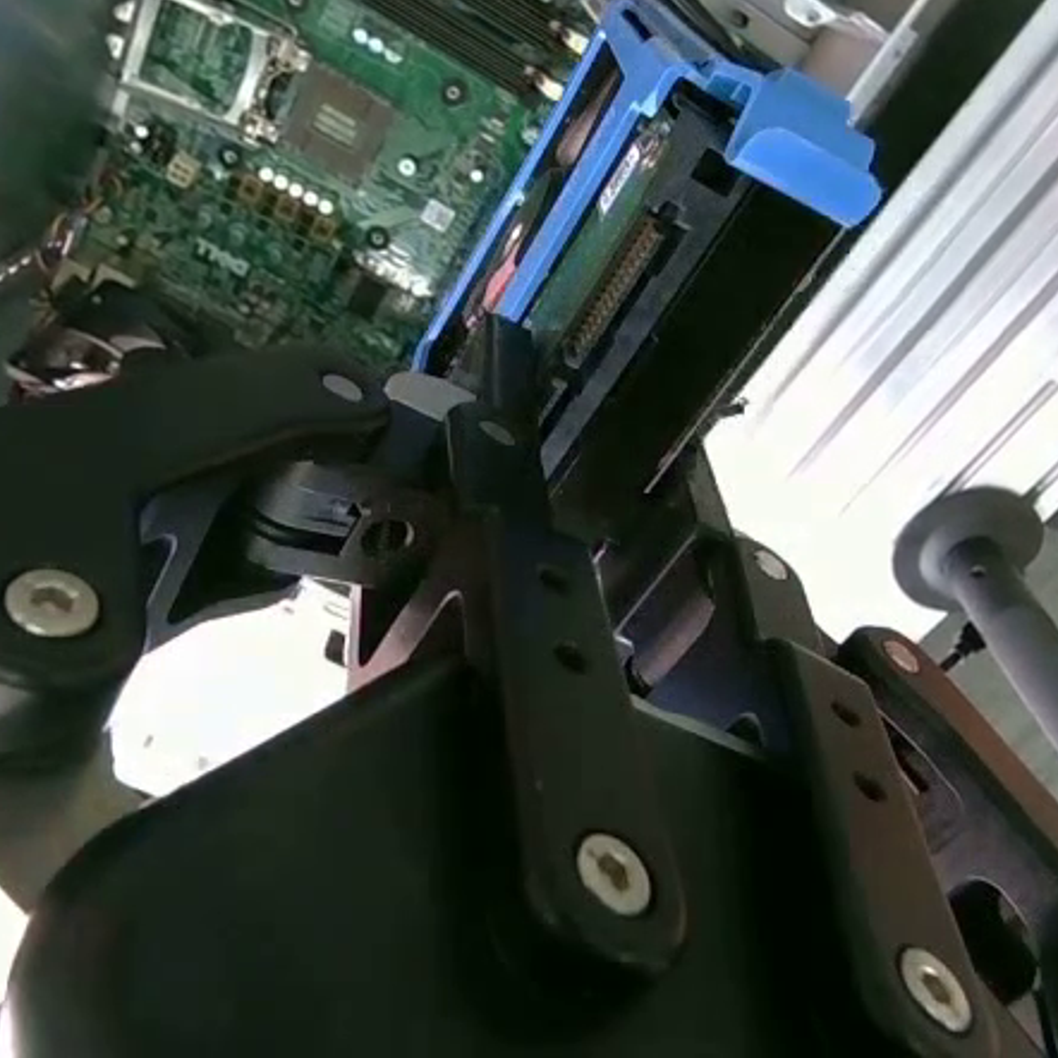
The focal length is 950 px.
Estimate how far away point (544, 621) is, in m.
0.086
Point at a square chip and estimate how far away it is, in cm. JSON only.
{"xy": [338, 123], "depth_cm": 41.7}
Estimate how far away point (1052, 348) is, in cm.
47.6
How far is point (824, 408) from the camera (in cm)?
49.8
